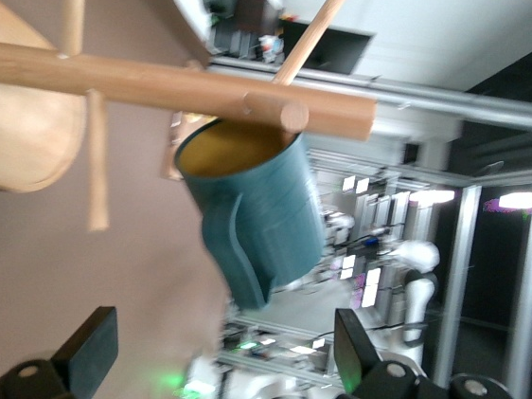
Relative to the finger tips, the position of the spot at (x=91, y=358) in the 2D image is lower.
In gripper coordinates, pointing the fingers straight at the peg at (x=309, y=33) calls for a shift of 44 mm right and 140 mm up.
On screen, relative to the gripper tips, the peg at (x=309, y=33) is higher.
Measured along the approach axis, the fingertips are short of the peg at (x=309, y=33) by 63 mm.
